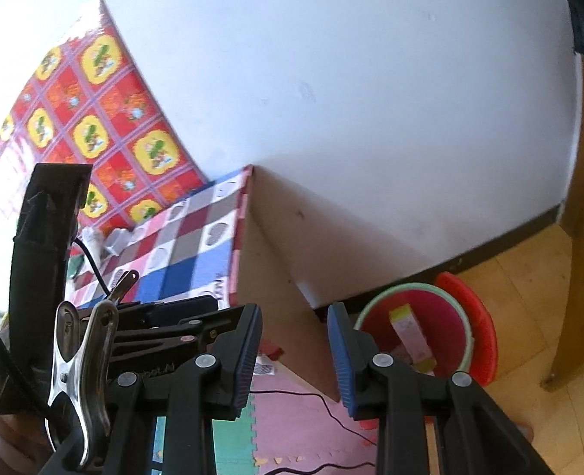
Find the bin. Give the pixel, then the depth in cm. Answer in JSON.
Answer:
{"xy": [407, 286], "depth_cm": 50.1}

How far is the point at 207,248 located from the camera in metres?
0.408

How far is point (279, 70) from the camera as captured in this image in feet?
1.525

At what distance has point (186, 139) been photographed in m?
0.541

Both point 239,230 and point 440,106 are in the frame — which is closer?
point 239,230

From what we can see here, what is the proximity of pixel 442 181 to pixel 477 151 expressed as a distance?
14.7 cm

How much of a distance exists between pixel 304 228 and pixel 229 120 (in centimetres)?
35.3

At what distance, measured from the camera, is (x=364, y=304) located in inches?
39.37

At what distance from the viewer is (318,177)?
637mm

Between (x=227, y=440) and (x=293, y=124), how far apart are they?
3.622ft

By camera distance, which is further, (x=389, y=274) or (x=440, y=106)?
(x=389, y=274)

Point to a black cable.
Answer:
[321, 468]

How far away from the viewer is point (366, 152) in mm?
600

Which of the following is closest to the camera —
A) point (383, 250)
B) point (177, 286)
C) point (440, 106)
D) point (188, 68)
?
point (177, 286)

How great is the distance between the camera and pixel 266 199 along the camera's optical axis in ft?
2.184

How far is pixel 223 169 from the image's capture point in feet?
1.973

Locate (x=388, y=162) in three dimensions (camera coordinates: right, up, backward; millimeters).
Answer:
(242, 190, -619)

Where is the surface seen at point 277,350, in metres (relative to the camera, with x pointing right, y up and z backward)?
(-0.024, -0.176, -0.391)

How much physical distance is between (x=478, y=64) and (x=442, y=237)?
0.572 m
